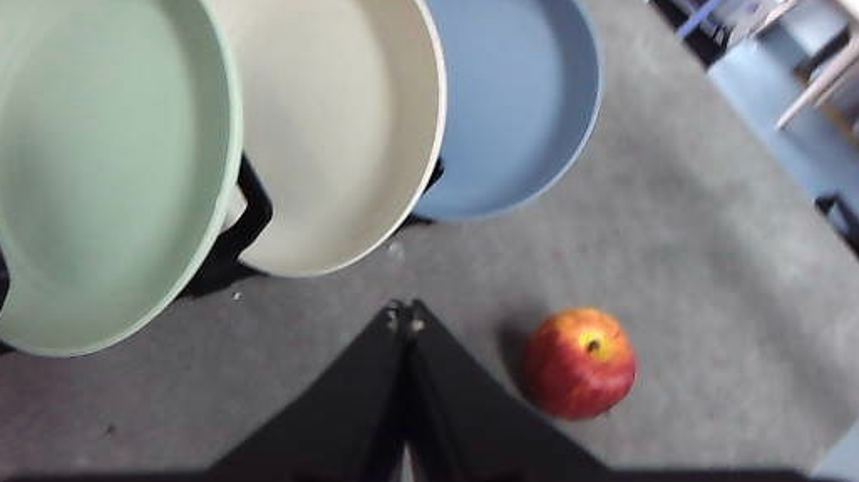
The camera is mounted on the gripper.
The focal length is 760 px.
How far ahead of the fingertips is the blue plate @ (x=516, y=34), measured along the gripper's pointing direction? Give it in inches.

16.5in.

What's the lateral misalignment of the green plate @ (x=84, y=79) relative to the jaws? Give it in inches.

6.3in left.

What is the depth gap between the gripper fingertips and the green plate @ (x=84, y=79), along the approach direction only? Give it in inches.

10.2in.

